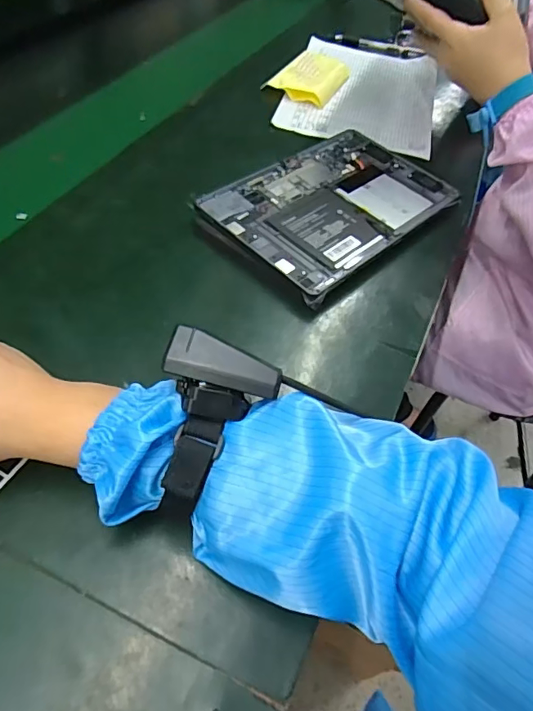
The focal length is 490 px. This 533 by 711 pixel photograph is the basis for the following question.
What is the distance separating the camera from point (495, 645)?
18.9cm

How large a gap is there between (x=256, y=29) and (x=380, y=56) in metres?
0.214

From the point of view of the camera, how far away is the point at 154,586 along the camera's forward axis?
11.55 inches

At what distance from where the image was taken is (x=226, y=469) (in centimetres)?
27.8

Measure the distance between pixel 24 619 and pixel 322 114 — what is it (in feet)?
2.105

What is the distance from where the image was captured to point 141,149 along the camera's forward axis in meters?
0.574

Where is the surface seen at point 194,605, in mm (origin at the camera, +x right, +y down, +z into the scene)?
(-42, 147, 287)

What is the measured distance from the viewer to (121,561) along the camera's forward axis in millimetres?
301

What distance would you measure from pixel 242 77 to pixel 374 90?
194mm

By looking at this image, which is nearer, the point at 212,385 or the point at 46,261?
the point at 212,385

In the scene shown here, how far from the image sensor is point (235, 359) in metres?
0.283

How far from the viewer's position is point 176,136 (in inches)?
23.40

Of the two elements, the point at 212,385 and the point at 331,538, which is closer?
the point at 331,538

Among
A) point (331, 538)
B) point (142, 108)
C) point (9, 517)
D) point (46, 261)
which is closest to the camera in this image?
point (331, 538)

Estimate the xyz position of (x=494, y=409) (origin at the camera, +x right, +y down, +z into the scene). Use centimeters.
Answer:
(34.8, 8.2, 74.7)

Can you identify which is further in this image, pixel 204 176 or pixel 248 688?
pixel 204 176

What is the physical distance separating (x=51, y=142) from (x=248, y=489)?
50.1 centimetres

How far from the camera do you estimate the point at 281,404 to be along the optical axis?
11.40 inches

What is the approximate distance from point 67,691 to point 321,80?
0.734 metres

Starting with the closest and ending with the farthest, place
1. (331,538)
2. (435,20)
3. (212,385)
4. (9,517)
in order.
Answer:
1. (331,538)
2. (212,385)
3. (9,517)
4. (435,20)

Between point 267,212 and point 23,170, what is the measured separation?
0.277m

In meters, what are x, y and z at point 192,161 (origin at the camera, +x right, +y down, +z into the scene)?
(-0.085, -0.222, 0.560)

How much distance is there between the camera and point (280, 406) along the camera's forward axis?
289mm
